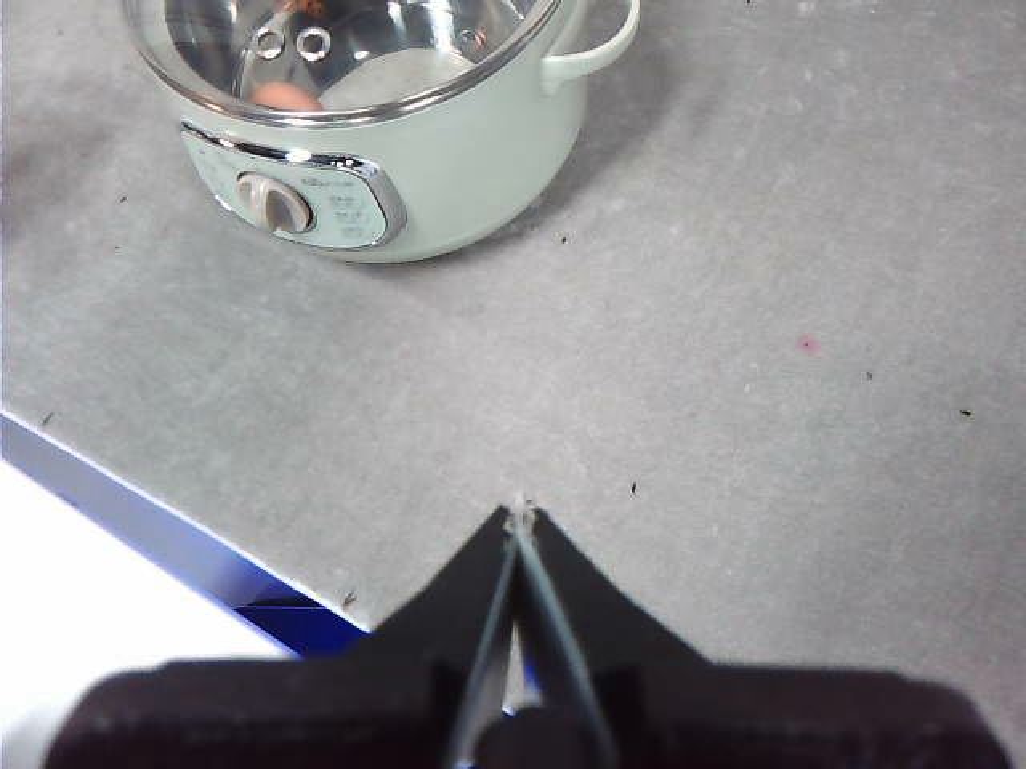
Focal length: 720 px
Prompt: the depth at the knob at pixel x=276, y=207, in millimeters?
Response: Roughly 368 mm.

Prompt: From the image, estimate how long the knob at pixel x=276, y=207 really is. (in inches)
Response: Roughly 1.6 in.

